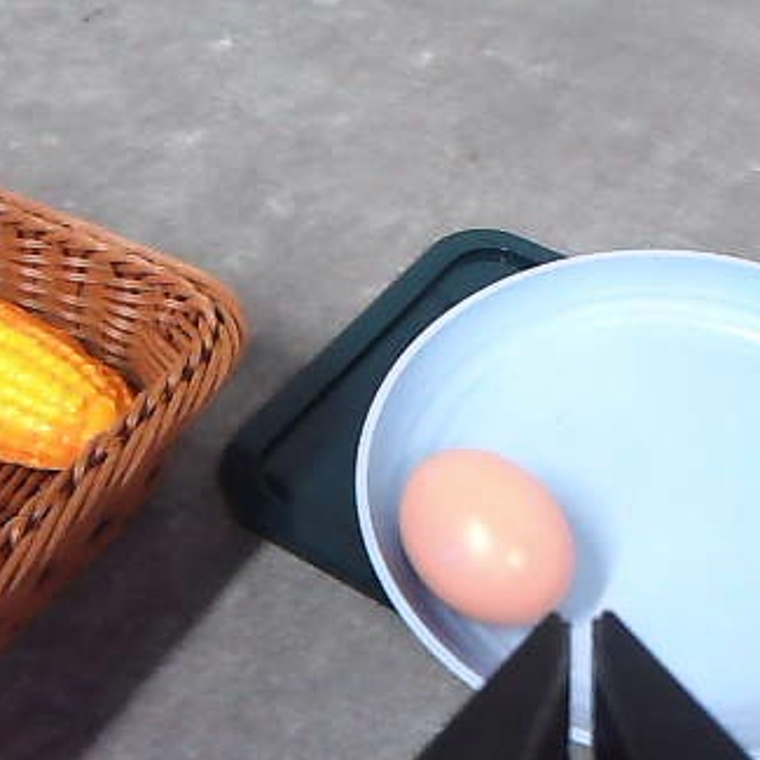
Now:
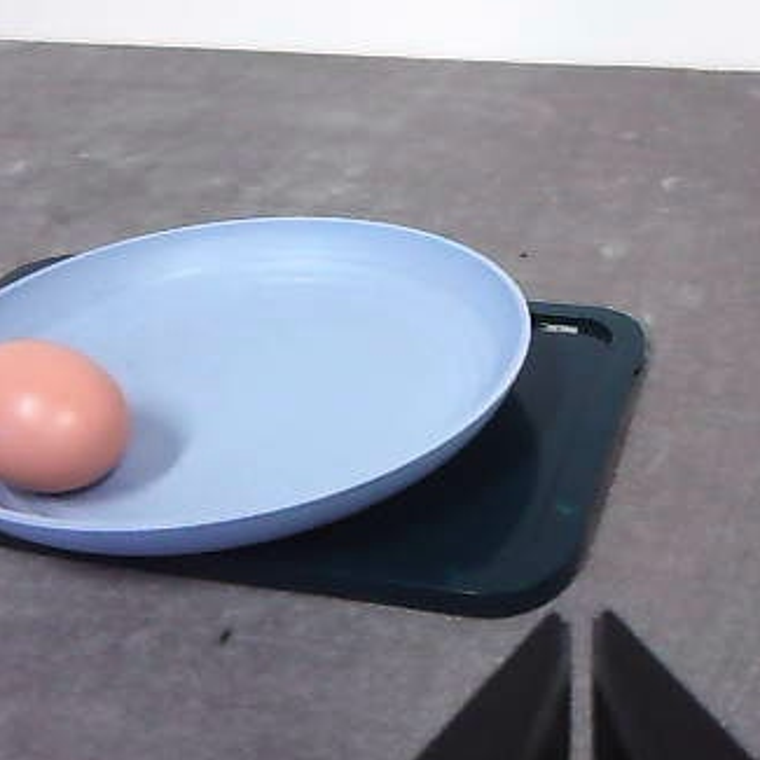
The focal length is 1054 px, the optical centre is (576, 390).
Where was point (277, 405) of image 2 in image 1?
[708, 523]
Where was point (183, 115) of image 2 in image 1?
[589, 4]
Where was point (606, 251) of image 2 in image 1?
out of view
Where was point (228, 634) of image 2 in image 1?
out of view
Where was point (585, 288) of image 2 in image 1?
out of view
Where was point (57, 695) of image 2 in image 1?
out of view
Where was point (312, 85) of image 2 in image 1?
out of view
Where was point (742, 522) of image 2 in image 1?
out of view
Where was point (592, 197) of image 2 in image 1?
out of view
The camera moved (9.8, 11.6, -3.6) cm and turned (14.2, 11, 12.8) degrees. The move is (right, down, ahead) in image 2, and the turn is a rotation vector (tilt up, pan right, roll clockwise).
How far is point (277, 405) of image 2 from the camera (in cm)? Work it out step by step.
In image 1: (708, 523)
Lens distortion: small
Without the rotation = (708, 523) rotated by (-14.2, -11, -12.8) degrees = (565, 787)
Disparity in y = 787 - 405 = 382 px
Pixels from centre = 787 - 390 = 397 px
Depth = (focal length * move down - pixels from centre * move ahead) / disparity = (1054 * 11.6 - 397 * (-3.6)) / 382 = (12226.4 - (-1429.2)) / 382 = 13655.6 / 382 = 35.7 cm
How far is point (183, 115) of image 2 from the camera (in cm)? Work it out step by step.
In image 1: (589, 4)
Lens distortion: small
Without the rotation = (589, 4) rotated by (-14.2, -11, -12.8) degrees = (335, 303)
Disparity in y = 303 - 115 = 188 px
Pixels from centre = 303 - 390 = -87 px
Depth = (focal length * move down - pixels from centre * move ahead) / disparity = (1054 * 11.6 - (-87) * (-3.6)) / 188 = (12226.4 - 313.2) / 188 = 11913.2 / 188 = 63.4 cm
